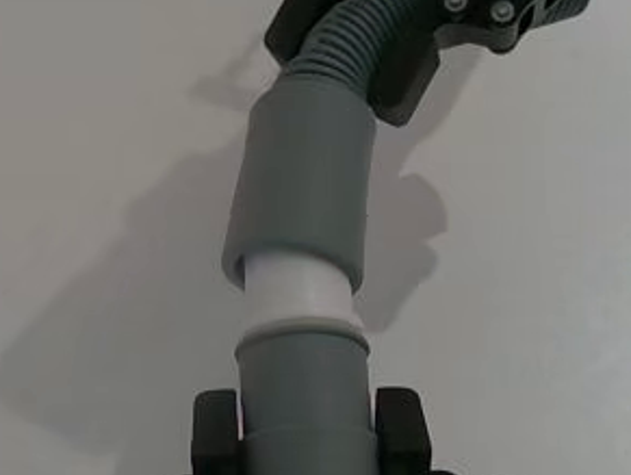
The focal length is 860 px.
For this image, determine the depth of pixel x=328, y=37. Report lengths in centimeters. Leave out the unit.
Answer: 17.7
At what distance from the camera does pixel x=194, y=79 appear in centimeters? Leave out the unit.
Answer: 32.2
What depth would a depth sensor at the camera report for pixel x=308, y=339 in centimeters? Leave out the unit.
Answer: 15.1
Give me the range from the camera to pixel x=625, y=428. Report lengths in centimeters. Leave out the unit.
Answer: 24.7
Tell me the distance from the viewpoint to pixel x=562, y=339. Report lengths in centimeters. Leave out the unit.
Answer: 26.3
